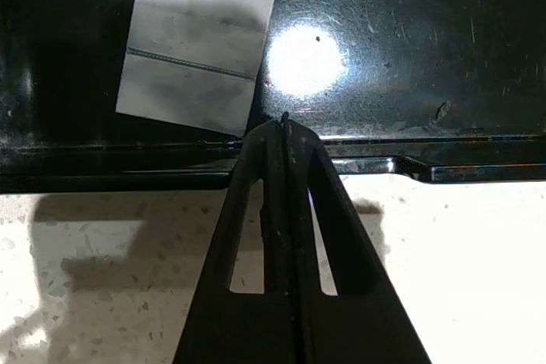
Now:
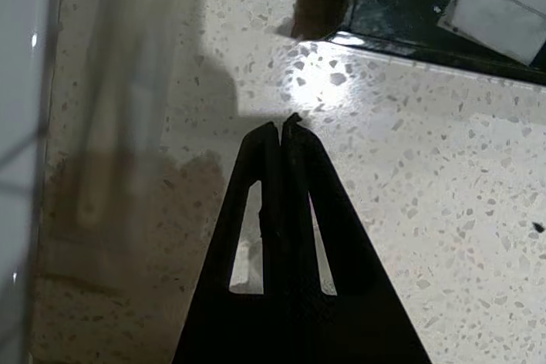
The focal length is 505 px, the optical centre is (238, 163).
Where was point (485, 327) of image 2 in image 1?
out of view
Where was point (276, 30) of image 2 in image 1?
out of view
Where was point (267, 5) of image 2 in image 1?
out of view
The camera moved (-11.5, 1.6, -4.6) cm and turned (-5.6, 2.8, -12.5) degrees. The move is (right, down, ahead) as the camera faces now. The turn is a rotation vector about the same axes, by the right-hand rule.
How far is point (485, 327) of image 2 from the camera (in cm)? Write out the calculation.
In image 1: out of view, so can't triangulate
Estimated depth ~ 23.4 cm
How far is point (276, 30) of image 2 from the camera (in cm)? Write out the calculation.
In image 1: out of view, so can't triangulate
Estimated depth ~ 20.4 cm
